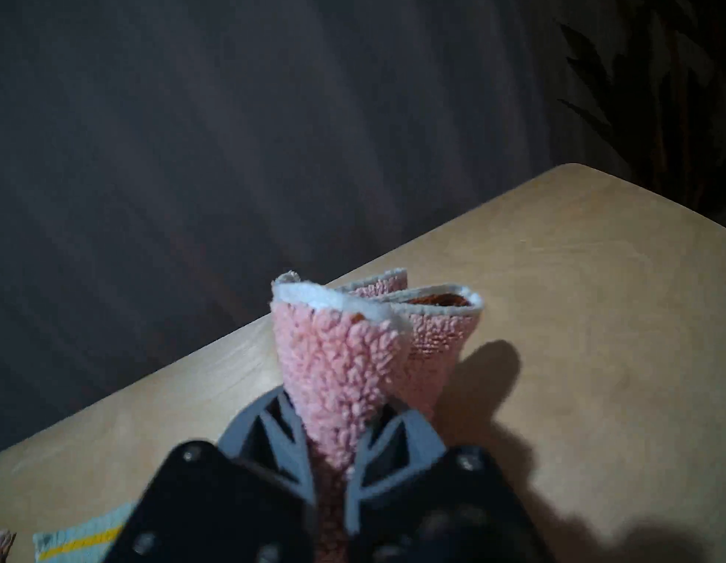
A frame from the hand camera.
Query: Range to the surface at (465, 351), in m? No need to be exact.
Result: about 0.25m
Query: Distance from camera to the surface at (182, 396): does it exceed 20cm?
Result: yes
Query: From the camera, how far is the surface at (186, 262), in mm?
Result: about 854mm
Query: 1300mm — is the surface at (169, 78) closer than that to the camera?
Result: yes
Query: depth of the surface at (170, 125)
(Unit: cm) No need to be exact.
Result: about 69cm
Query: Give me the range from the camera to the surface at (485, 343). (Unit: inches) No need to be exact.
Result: about 10in
